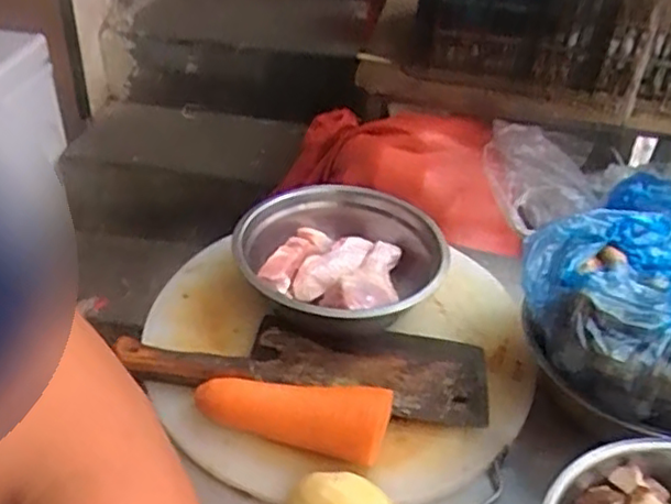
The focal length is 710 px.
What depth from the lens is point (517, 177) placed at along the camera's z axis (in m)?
1.010

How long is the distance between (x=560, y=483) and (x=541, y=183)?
627 mm

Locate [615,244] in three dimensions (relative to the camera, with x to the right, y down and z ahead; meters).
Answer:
(0.246, -0.006, 0.624)

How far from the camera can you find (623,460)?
20.14 inches

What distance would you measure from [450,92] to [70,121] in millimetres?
803

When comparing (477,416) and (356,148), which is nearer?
(477,416)

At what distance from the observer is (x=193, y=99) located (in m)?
1.674

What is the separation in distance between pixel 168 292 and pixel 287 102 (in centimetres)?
81.6

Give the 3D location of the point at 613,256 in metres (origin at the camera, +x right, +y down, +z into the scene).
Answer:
(0.241, 0.004, 0.615)

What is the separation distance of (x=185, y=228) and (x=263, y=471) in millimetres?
966

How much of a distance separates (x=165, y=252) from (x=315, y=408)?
991mm

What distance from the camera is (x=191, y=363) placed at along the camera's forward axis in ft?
2.003

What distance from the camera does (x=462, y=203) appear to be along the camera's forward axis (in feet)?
3.483

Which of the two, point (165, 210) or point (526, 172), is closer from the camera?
point (526, 172)

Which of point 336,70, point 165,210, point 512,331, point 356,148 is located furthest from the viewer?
point 165,210

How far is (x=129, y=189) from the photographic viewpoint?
1493 millimetres

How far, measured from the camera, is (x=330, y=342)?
0.659 meters

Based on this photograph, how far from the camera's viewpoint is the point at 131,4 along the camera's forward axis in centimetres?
156.9

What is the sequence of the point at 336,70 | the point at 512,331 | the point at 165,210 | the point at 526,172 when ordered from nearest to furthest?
the point at 512,331 → the point at 526,172 → the point at 336,70 → the point at 165,210

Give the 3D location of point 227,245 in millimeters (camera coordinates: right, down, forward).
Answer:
(-111, -6, 728)

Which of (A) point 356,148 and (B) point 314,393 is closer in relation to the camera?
(B) point 314,393

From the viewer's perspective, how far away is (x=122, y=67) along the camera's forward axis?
156.0cm

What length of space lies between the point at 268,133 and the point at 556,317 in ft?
3.337
